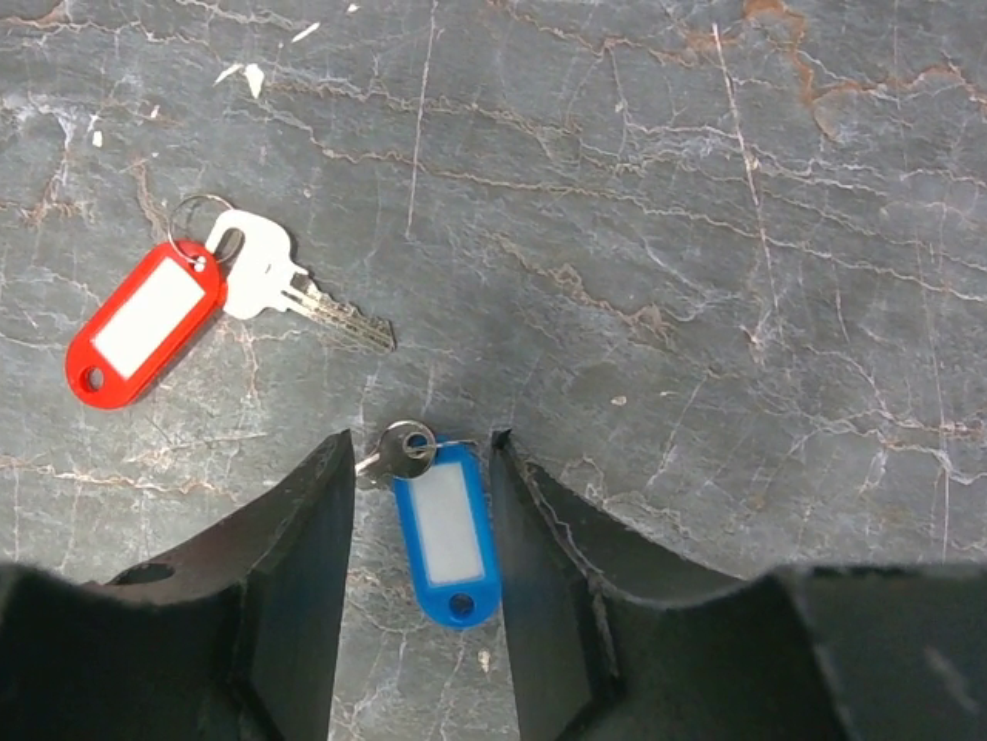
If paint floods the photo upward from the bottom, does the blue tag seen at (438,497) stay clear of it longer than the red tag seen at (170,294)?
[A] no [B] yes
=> A
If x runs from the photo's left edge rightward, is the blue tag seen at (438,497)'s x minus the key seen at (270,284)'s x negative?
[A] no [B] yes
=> A
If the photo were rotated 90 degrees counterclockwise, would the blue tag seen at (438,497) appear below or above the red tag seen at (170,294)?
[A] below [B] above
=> B
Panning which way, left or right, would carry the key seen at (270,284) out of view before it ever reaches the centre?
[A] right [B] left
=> A
